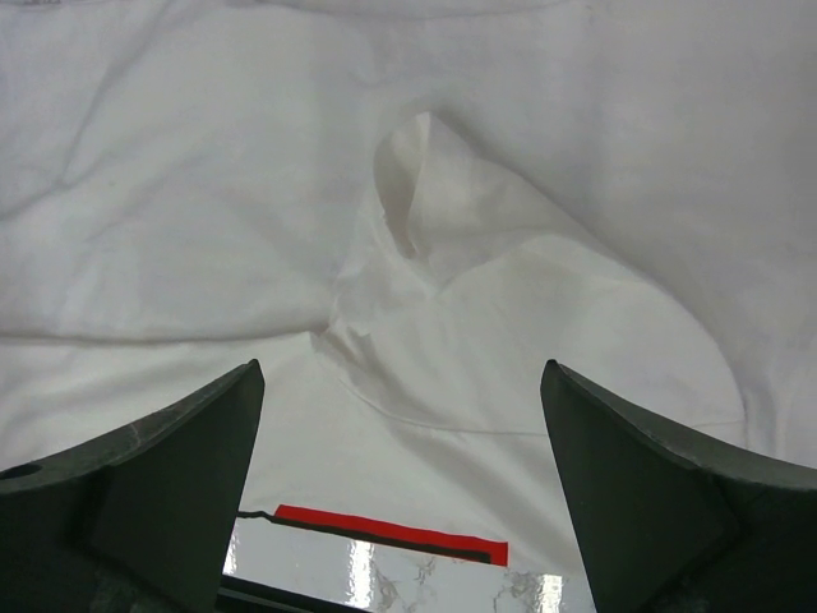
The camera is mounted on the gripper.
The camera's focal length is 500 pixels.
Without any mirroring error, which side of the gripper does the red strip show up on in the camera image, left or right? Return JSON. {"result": "left"}
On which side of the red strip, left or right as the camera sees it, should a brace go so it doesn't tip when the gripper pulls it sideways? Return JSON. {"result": "right"}
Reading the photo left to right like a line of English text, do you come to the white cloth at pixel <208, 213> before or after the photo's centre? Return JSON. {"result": "before"}
